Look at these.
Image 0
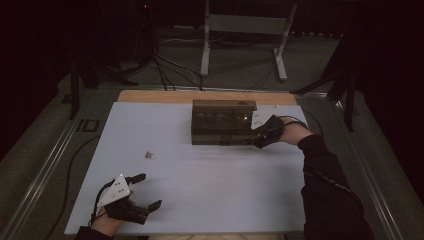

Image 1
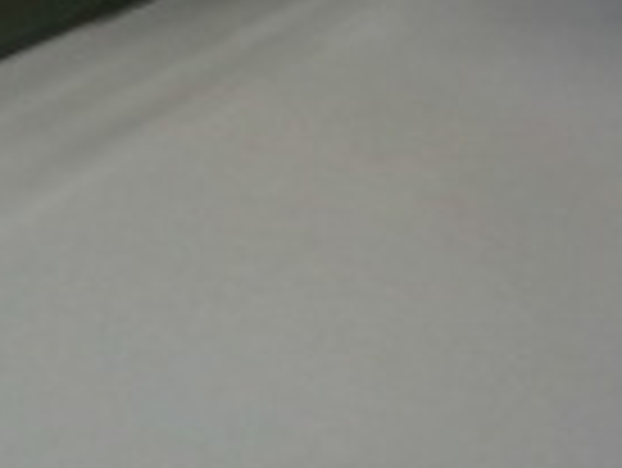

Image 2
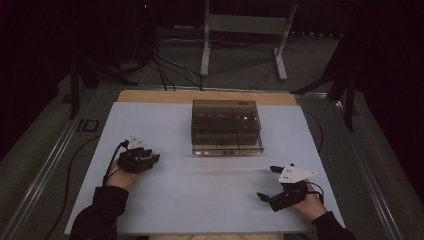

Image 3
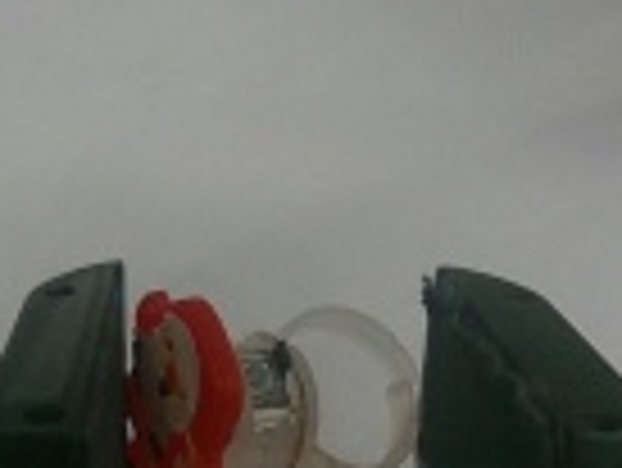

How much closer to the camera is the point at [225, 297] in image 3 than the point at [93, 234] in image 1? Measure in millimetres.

102mm

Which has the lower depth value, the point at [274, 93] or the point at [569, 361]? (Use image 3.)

the point at [569, 361]

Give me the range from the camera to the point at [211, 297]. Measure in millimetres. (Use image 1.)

240mm

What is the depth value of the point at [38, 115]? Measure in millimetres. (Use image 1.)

298mm

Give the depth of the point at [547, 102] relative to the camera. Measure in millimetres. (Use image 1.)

349mm

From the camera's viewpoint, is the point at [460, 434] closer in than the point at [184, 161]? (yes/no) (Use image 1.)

yes

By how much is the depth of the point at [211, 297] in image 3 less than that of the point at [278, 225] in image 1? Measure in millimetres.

118mm

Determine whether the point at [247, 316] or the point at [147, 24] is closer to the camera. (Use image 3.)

the point at [247, 316]

